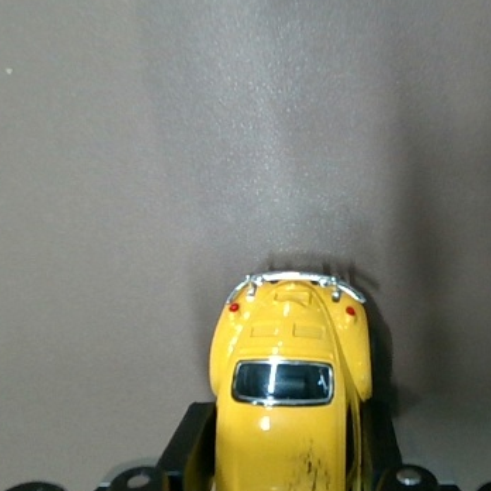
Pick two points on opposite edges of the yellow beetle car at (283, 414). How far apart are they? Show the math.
Actual size ≈ 3.7 cm
Endpoints: (217, 414), (360, 414)
Size in the image = 360 - 217 = 143 px
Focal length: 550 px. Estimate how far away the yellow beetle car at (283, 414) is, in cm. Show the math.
Depth = focal length * actual size / size in the image = 550 * 3.7 / 143 = 14.2 cm
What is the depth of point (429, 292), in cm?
16.2
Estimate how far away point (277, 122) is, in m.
0.158
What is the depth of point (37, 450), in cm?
18.8
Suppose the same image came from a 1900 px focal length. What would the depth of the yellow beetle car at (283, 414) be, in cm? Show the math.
Depth = focal length * actual size / size in the image = 1900 * 3.7 / 143 = 49.2 cm
